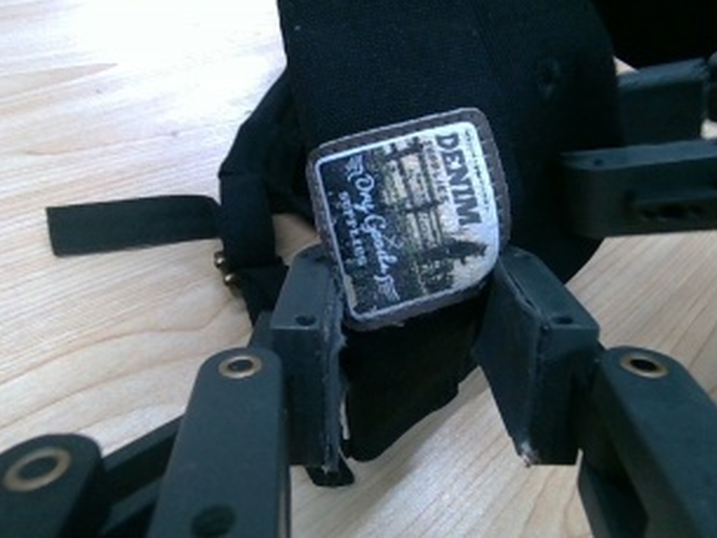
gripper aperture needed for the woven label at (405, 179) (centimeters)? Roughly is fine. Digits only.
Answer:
3
